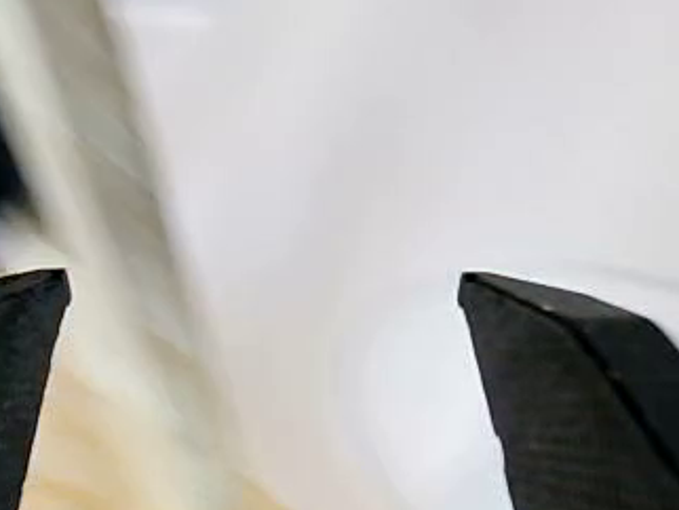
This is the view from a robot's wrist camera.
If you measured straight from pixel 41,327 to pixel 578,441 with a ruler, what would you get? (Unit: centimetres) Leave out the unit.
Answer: 7.0
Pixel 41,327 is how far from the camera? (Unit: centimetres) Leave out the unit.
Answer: 8.7
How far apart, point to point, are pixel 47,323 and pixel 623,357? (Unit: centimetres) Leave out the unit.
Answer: 7.3
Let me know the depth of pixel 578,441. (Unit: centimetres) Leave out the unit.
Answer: 7.2
